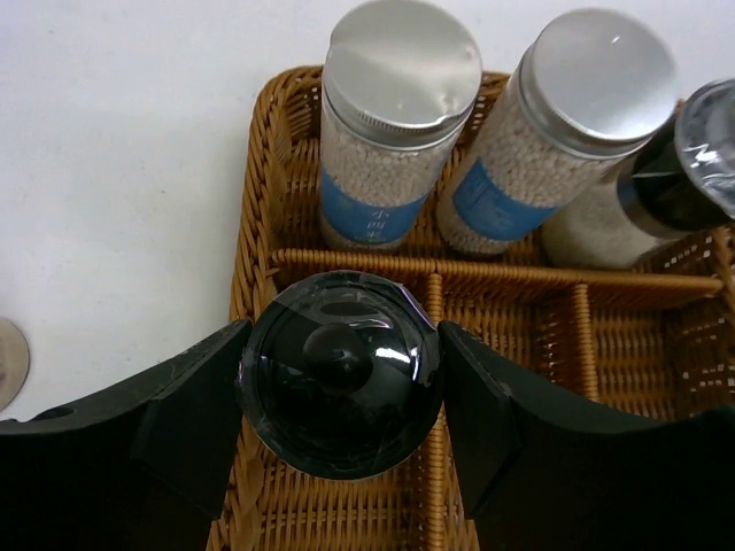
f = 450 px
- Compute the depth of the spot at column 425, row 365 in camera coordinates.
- roughly 13.3 centimeters
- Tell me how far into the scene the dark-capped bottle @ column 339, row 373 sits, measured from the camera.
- roughly 11.8 centimeters
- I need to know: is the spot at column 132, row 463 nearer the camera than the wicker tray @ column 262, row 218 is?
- yes
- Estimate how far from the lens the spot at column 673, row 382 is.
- roughly 28.8 centimeters
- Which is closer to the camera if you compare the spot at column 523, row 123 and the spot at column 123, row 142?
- the spot at column 523, row 123
